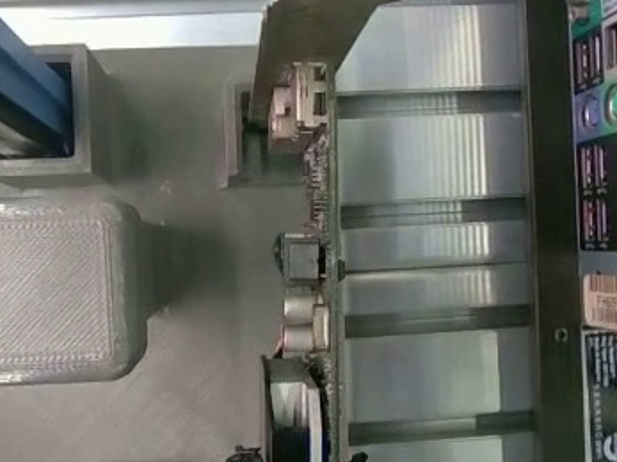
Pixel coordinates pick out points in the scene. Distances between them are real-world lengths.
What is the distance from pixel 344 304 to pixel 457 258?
0.149 ft

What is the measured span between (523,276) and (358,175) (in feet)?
0.24

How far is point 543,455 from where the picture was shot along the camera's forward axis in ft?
0.82

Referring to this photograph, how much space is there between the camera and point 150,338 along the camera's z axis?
243mm

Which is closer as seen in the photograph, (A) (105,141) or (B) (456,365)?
(A) (105,141)

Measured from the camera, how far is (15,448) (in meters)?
0.23

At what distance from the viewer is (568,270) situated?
24.6 centimetres

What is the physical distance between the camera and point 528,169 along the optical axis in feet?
0.82

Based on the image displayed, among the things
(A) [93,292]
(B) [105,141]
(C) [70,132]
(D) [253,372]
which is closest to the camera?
(A) [93,292]

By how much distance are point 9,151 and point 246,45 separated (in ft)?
0.32

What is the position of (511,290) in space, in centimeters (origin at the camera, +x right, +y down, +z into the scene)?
(7.5, 2.2, 26.2)

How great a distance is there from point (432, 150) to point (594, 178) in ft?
0.18

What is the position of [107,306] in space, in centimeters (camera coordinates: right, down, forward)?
(-3.0, 1.1, 10.3)

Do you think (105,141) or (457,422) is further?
(457,422)

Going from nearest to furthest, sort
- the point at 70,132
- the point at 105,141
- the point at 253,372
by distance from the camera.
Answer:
the point at 70,132 < the point at 105,141 < the point at 253,372

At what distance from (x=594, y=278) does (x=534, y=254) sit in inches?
0.83

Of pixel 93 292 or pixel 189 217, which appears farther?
pixel 189 217

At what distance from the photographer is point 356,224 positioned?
25.8cm

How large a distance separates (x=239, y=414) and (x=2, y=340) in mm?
154

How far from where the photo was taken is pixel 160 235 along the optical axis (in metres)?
0.24

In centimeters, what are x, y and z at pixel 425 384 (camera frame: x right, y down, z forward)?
(4.3, 5.7, 25.9)

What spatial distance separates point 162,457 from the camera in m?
0.24

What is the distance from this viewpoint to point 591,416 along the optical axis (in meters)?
0.25
